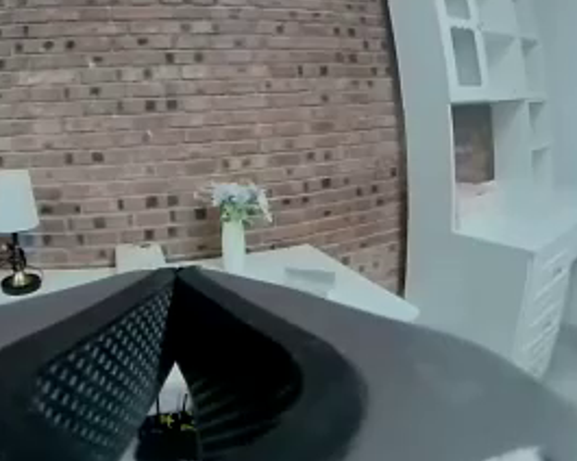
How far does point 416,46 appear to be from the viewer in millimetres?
1278

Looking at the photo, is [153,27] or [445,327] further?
[445,327]

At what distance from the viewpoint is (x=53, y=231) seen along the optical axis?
39.09 inches

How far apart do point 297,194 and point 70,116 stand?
935 mm

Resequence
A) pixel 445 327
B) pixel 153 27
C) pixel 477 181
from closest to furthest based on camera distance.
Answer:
1. pixel 153 27
2. pixel 445 327
3. pixel 477 181

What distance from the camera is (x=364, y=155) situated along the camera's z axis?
4.915ft

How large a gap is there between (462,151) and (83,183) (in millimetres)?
1860

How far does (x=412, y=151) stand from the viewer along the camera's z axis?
1484 millimetres

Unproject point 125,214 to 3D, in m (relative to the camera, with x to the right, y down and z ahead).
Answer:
(-0.571, -0.032, 1.093)

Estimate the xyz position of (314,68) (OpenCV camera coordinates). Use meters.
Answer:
(0.138, -0.654, 1.282)

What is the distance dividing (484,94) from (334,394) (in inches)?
64.71

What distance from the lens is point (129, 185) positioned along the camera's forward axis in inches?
42.22

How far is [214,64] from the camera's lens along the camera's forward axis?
1.09 metres

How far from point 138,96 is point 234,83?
1.220 feet

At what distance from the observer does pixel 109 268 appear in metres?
1.11

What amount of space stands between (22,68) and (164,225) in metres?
0.78

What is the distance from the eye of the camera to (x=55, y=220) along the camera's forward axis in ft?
3.24

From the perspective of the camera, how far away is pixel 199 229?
123.6 centimetres

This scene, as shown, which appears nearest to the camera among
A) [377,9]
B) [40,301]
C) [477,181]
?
[40,301]

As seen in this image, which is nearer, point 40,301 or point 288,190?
point 40,301

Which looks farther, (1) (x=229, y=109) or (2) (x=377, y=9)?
(2) (x=377, y=9)

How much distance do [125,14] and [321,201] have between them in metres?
1.09

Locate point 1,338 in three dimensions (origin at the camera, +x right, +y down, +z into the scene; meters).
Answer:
(-0.057, 0.029, 0.056)
